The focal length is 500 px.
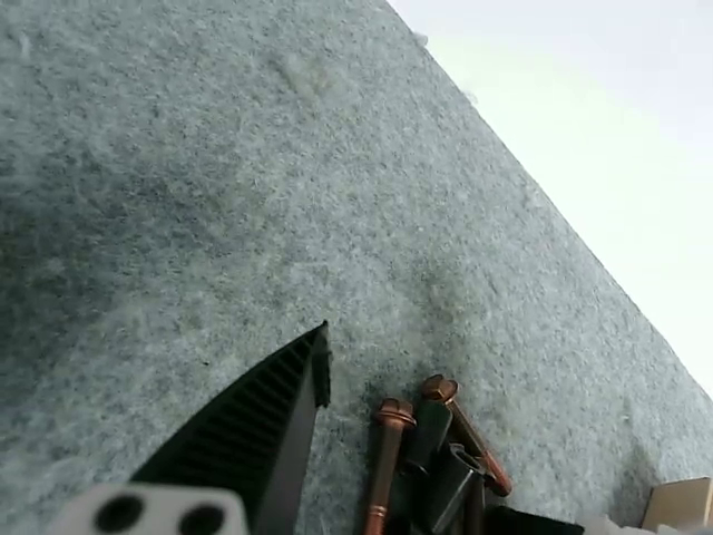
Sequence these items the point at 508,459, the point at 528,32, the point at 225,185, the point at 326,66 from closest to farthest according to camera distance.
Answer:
1. the point at 225,185
2. the point at 508,459
3. the point at 326,66
4. the point at 528,32

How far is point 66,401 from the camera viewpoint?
0.150 meters

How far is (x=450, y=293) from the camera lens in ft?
1.005

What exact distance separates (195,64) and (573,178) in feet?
1.153

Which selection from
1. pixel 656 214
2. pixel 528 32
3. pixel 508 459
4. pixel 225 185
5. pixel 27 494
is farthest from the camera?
pixel 656 214

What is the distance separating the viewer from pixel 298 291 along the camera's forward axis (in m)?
0.226

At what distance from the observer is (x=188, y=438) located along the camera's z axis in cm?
9.2

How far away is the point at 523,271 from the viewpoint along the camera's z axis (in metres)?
0.384

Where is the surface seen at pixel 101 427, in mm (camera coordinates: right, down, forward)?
(-77, 49, 154)

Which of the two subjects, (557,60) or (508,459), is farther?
(557,60)

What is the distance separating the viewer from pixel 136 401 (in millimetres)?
163

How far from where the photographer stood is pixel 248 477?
0.282ft

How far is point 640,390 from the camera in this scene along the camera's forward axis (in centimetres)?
44.3

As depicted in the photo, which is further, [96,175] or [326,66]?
[326,66]

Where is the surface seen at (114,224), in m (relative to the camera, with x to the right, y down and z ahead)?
(-0.087, -0.015, 0.182)

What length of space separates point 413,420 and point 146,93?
184 mm

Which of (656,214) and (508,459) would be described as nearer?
(508,459)

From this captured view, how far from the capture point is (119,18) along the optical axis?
0.222 metres

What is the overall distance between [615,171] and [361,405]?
34.6 centimetres

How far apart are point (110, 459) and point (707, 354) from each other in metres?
0.592

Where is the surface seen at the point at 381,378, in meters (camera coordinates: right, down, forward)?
(0.012, 0.053, 0.239)

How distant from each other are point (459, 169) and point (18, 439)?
320mm

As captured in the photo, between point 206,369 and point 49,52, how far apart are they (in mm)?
135
